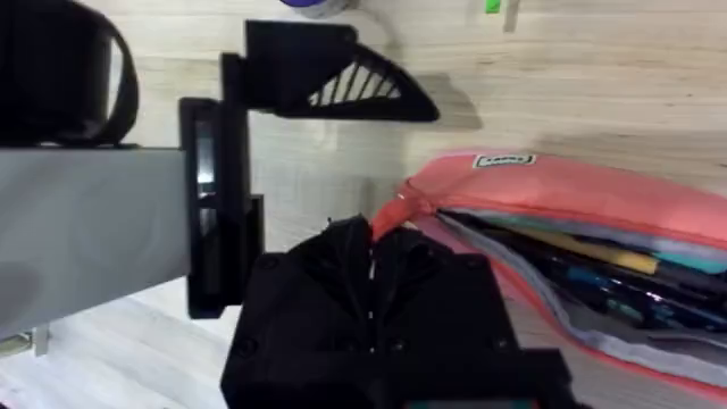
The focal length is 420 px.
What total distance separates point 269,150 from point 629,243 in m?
0.299

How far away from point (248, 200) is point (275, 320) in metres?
0.091

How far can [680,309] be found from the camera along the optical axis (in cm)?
23.7

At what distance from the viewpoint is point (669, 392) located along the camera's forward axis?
0.866 ft

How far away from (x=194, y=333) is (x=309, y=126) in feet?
0.827

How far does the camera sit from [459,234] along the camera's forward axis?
0.232m

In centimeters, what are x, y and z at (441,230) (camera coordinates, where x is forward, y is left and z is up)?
(23.3, -4.1, -1.8)

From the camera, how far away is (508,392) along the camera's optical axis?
9.6 centimetres

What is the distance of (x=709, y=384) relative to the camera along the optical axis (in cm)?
23.5

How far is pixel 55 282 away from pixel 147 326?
0.387 m

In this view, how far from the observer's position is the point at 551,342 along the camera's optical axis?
0.961 feet

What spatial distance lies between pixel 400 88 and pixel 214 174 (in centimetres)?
10.1

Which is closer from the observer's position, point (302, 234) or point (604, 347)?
point (604, 347)

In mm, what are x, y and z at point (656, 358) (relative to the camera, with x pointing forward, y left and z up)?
(238, -165, -92)

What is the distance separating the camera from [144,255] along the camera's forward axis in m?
0.163

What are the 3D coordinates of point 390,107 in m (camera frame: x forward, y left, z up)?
(0.216, -0.011, 0.048)

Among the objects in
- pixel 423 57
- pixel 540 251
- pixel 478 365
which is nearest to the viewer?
pixel 478 365

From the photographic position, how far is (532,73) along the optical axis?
29.8 cm

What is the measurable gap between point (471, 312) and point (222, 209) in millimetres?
119

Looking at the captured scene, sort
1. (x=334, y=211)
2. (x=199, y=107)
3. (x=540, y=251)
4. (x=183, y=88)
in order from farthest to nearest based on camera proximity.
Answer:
(x=183, y=88) → (x=334, y=211) → (x=540, y=251) → (x=199, y=107)

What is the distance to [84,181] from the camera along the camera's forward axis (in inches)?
5.50

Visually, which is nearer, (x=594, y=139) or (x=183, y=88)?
(x=594, y=139)

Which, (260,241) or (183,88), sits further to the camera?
(183,88)
